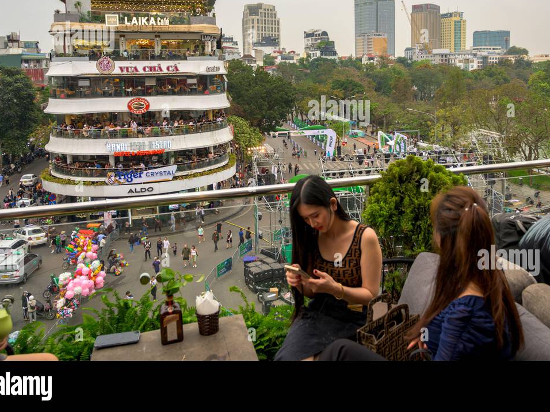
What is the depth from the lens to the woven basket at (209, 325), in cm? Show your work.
Edges: (207, 314), (207, 336)
Physical span across the view ≈ 9.2 cm
Span in pixels = 336 - 314 = 22 px
Focal length ≈ 480 px
Distance = focal length · physical span / span in pixels = 480 · 9.2 / 22 = 200.7 cm
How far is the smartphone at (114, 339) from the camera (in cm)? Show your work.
Edges: (94, 343), (140, 336)
Physical span across the view ≈ 19.2 cm
Span in pixels = √((140 - 94)² + (343 - 336)²) = 47 px
Distance = focal length · physical span / span in pixels = 480 · 19.2 / 47 = 196.1 cm
